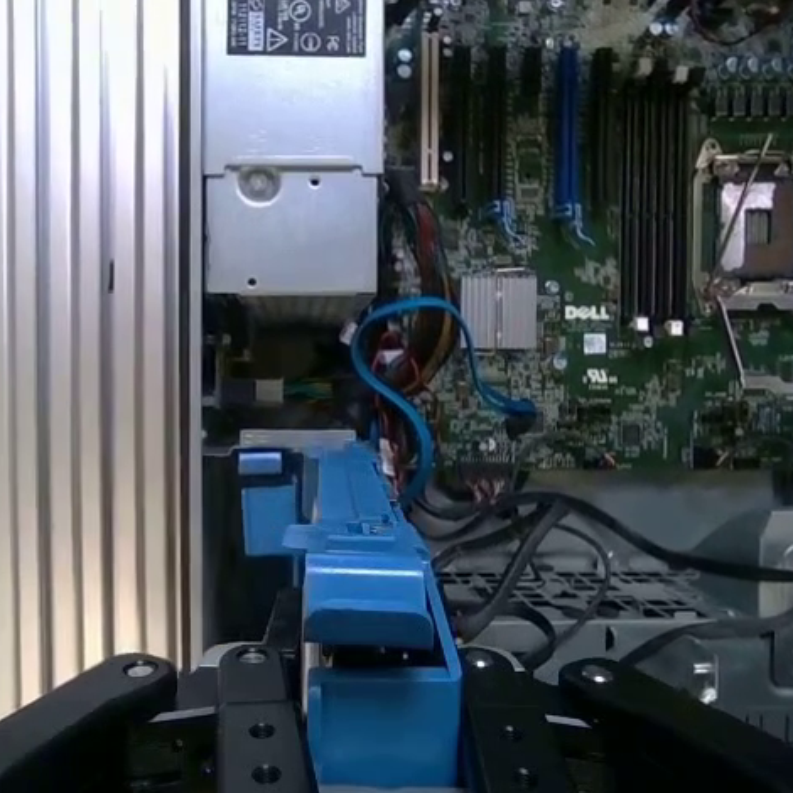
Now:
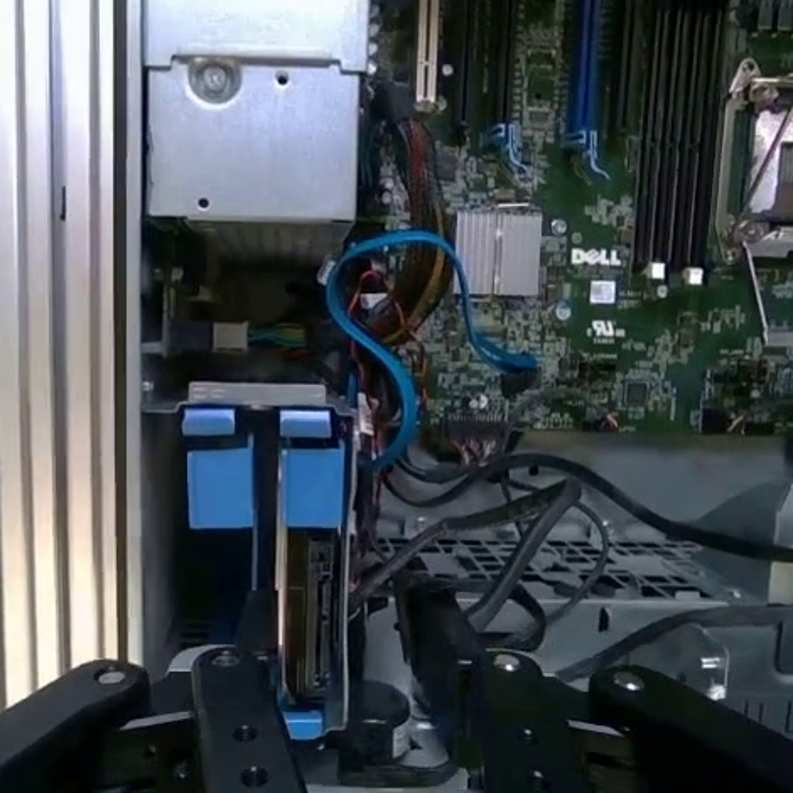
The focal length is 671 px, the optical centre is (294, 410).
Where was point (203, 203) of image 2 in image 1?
[251, 282]
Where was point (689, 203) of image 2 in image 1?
[667, 263]
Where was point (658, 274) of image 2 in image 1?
[643, 326]
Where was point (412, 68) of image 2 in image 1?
[417, 155]
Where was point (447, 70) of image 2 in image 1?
[448, 156]
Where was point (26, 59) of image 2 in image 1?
[80, 155]
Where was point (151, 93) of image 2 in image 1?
[208, 195]
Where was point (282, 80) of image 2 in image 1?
[314, 182]
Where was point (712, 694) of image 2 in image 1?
[704, 696]
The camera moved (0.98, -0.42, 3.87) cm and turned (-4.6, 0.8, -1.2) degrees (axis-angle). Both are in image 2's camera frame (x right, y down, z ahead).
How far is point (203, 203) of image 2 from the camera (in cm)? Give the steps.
In image 1: (251, 282)
Lens distortion: small
Corrected for the turn = (251, 282) rotated by (4.6, -0.8, 1.2) degrees = (244, 224)
Parallax in x = 244 − 203 = 41 px
Pixels from centre = 244 − 294 = -50 px
Depth = (focal length × move right − pixels from centre × move ahead) ÷ parallax = (671 × 0.98 − (-50) × 3.87) ÷ 41 = (657.58 − (-193.5)) ÷ 41 = 851.08 ÷ 41 = 20.8 cm
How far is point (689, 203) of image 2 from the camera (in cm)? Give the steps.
In image 1: (667, 263)
Lens distortion: small
Corrected for the turn = (667, 263) rotated by (4.6, -0.8, 1.2) degrees = (666, 215)
Parallax in x = 666 − 689 = -23 px
Pixels from centre = 666 − 294 = 372 px
Depth = (focal length × move right − pixels from centre × move ahead) ÷ parallax = (671 × 0.98 − 372 × 3.87) ÷ (-23) = (657.58 − 1439.64) ÷ (-23) = -782.06 ÷ (-23) = 34.0 cm
